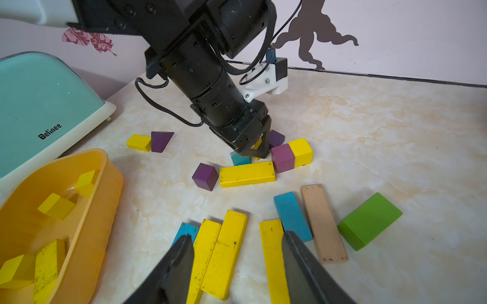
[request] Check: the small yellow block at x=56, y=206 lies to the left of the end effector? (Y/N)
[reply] Y.
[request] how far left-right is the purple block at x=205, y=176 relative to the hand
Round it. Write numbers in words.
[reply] Two inches to the left.
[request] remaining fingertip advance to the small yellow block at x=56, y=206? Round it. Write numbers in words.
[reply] Six inches.
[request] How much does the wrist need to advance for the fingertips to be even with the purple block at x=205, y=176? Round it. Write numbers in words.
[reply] Six inches.
